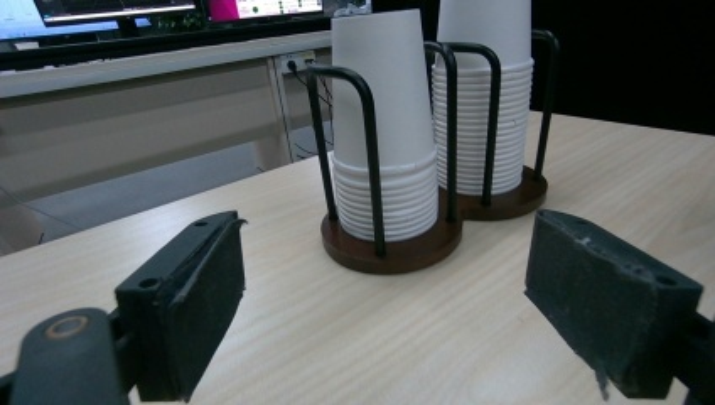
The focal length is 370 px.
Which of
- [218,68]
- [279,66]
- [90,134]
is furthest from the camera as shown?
[279,66]

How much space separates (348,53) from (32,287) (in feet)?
0.89

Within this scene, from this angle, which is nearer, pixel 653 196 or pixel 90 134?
pixel 653 196

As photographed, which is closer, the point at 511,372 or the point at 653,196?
the point at 511,372

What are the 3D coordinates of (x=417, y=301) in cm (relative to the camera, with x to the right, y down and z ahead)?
(3.5, 5.8, 21.5)

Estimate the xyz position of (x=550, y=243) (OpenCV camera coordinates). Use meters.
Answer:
(0.046, 0.010, 0.086)

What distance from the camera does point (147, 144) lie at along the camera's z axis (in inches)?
55.11

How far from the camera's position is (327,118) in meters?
1.74

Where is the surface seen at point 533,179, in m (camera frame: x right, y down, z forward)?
(0.151, -0.020, 0.314)

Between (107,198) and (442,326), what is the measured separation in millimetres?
1911

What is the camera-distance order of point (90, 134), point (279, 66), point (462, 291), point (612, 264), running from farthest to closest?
point (279, 66) → point (90, 134) → point (462, 291) → point (612, 264)

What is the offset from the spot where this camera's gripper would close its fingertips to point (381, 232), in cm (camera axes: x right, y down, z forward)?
(0.6, 1.1, 11.6)

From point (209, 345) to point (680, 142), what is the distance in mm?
510

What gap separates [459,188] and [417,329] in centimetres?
14.1

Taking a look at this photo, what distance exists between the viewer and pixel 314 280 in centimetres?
23.9

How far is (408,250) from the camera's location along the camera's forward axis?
24.0 cm

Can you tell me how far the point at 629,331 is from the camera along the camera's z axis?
0.215 ft

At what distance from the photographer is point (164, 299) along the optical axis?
2.47 inches

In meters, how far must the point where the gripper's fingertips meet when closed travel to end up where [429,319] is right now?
0.11

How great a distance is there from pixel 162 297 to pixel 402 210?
18.9cm

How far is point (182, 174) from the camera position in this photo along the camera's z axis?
1.85 m

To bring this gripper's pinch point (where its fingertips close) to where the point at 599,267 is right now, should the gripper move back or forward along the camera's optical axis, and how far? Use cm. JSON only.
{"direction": "back", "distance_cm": 4.1}

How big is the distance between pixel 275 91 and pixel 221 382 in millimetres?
1546

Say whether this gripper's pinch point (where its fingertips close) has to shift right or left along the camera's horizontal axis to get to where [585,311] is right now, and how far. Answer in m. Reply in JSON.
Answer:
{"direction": "right", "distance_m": 0.038}

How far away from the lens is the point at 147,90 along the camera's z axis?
4.393ft

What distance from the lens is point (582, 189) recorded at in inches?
12.57

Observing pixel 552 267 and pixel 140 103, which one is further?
pixel 140 103
